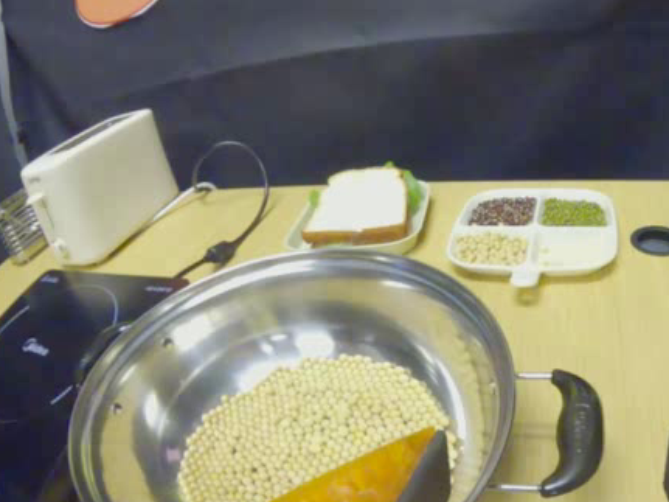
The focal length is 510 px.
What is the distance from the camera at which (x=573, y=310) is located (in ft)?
1.147

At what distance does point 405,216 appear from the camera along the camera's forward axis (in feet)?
1.673

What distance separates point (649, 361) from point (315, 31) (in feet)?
2.285

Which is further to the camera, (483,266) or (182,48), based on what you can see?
(182,48)

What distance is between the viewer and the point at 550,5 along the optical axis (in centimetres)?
56.1

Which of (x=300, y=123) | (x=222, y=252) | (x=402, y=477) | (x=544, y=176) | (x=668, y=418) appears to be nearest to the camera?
(x=402, y=477)

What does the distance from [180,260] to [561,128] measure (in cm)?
55.8

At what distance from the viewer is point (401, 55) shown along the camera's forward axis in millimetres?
688

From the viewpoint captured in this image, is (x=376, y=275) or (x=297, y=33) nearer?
(x=376, y=275)

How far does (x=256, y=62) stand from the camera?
0.786m

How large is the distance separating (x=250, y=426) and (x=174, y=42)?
777mm

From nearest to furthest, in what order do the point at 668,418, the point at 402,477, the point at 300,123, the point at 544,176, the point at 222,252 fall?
1. the point at 402,477
2. the point at 668,418
3. the point at 222,252
4. the point at 544,176
5. the point at 300,123

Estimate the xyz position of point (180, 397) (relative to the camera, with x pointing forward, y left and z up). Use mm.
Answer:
(334, 119, -111)

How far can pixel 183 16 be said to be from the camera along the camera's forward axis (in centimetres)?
78.3

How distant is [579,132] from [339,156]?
38.5cm

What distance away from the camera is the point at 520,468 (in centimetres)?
24.7

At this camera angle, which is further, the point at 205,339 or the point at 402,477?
the point at 205,339

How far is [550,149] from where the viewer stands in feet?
2.191

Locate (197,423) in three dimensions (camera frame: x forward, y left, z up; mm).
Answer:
(319, 105, -127)

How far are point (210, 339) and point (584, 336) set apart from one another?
278 mm

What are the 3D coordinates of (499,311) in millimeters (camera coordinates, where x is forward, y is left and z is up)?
(378, -129, -55)

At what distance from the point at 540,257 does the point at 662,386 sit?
18.2 centimetres

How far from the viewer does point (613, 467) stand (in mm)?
220
